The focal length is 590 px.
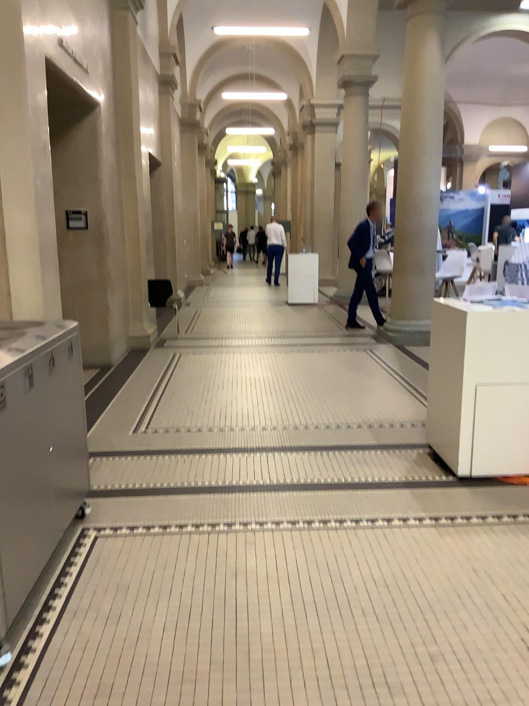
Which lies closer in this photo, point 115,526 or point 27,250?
point 115,526

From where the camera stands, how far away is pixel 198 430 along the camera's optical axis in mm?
4352

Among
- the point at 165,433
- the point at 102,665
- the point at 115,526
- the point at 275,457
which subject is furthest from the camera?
the point at 165,433

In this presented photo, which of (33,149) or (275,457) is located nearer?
(33,149)

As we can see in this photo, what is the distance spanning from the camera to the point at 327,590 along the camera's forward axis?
2416mm

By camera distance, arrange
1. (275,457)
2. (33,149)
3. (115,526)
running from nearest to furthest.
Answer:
(115,526) < (33,149) < (275,457)

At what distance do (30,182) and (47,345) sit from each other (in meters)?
1.21

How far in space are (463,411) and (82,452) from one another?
2068 mm

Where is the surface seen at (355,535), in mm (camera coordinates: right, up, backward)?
(452, -931, -2875)

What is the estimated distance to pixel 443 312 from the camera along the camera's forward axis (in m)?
3.70

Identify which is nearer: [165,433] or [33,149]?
[33,149]

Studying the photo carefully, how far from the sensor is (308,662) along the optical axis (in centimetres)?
201

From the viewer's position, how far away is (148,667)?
200 cm

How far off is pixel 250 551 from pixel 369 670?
0.87m

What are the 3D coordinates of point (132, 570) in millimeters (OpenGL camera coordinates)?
(-575, -988, -2568)

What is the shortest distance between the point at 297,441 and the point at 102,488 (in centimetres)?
140

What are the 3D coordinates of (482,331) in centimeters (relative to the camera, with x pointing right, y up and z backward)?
(121, 8, -324)

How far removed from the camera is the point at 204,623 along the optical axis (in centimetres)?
221

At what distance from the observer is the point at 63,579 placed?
2.50 metres

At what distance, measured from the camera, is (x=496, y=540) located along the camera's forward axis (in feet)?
9.26

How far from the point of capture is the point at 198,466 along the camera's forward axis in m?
3.72

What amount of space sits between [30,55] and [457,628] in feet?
13.5

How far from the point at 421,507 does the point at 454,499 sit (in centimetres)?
23
